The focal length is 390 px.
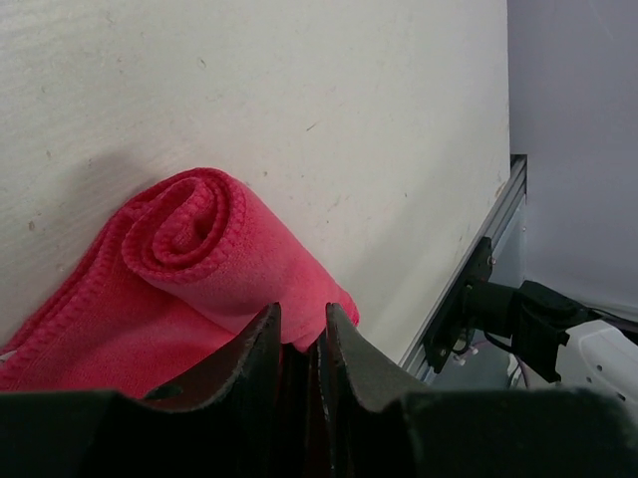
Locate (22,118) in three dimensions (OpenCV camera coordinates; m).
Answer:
(-0.105, -0.043, 0.133)

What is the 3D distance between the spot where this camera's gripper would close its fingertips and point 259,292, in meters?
0.019

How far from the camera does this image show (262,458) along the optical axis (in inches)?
3.81

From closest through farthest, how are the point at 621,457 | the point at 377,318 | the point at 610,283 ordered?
the point at 621,457 < the point at 377,318 < the point at 610,283

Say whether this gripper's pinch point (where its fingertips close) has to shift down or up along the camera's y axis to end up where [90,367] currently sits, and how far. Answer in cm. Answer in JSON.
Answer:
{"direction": "down", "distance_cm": 2.6}

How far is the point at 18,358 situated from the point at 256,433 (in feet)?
0.346

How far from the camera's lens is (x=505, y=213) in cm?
61.5

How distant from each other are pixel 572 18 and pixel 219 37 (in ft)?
1.684

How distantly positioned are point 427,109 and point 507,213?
13.33 inches

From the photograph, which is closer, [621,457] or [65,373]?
[621,457]

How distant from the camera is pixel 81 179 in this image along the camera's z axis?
151mm

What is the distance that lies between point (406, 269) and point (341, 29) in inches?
8.84

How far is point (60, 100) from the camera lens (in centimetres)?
14.1

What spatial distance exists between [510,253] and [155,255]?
65.8 centimetres

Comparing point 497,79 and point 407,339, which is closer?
point 407,339

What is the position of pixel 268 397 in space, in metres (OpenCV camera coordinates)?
(-0.016, 0.043, 0.107)

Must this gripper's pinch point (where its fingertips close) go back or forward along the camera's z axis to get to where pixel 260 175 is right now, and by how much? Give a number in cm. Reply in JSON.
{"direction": "forward", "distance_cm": 7.3}

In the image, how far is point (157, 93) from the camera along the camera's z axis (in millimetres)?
168

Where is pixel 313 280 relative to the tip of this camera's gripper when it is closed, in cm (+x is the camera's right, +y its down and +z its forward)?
(0.3, -0.8, 2.3)

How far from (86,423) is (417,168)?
1.193 ft

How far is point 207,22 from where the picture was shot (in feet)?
0.591

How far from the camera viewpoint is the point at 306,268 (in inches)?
6.64

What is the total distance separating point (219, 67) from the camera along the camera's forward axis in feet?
0.621

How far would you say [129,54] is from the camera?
0.513 feet

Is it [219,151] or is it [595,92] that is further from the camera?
[595,92]

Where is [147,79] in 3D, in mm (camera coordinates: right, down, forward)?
(-76, -69, 163)

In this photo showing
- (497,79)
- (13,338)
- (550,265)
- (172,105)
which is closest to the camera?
(13,338)
